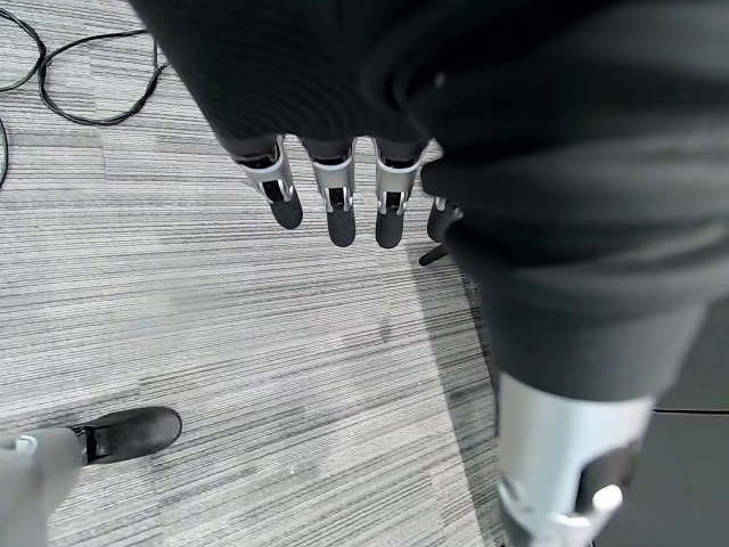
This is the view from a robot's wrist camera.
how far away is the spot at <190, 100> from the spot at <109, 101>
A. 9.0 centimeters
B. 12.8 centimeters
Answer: B
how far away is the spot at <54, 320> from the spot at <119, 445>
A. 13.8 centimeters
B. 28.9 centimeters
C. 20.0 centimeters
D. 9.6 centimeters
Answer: C
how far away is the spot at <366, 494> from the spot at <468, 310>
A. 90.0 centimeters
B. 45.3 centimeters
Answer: B
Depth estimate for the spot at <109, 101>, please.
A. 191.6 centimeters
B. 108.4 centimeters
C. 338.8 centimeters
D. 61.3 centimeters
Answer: D
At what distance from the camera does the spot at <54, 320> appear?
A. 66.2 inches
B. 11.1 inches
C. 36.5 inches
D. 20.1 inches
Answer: D
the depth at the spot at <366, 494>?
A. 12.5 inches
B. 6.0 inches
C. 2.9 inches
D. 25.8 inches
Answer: D
